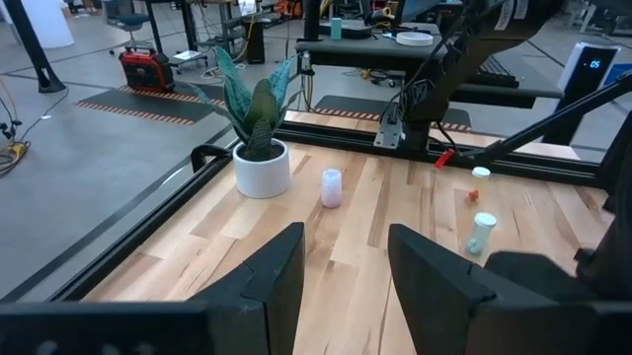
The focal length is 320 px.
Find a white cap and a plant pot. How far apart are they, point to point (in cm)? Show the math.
White cap: at (481, 172), depth ≈ 53.5 cm
Plant pot: at (262, 177), depth ≈ 54.0 cm
Offset in the image plane ≈ 36.9 cm
Depth offset = 54.0 - 53.5 = 0.5 cm
Distance = √(offset in the image plane² + depth offset²) = √(36.9² + 0.5²) = 36.9 cm
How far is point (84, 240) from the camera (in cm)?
161.2
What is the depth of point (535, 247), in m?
0.468
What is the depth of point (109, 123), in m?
2.753
